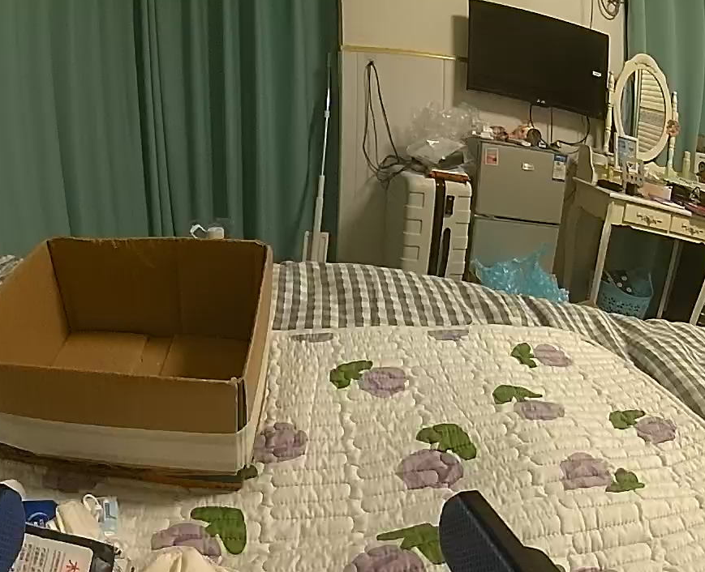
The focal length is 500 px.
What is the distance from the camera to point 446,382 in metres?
0.442

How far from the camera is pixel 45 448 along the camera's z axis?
11.52 inches

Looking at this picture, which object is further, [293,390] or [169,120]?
[169,120]

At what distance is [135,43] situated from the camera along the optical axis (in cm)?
190.4

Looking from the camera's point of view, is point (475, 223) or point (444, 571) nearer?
point (444, 571)

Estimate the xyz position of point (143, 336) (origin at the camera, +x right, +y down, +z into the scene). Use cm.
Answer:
(-20.3, 4.8, 45.7)

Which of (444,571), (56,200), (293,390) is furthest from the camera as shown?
(56,200)

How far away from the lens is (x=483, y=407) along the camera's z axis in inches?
15.82

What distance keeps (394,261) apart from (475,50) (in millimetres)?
1017

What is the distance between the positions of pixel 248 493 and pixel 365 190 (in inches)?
79.33

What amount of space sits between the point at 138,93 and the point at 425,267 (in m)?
1.453

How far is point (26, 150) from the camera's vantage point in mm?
1195

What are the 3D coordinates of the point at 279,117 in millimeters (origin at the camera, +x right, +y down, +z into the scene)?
(-302, -776, 2189)

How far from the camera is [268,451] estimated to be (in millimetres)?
364

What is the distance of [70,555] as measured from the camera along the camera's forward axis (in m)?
0.179

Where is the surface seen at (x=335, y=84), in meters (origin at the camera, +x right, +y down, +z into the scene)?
(-0.039, -0.897, 2.117)

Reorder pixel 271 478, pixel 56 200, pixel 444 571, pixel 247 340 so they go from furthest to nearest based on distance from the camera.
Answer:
pixel 56 200, pixel 247 340, pixel 271 478, pixel 444 571

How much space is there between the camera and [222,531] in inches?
11.61

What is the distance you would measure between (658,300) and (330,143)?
5.939 feet

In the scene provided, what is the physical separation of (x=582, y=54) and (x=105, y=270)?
232.6 centimetres

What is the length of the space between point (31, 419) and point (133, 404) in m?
0.084

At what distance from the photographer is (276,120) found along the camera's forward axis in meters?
2.190

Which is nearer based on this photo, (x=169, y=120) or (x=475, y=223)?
(x=475, y=223)
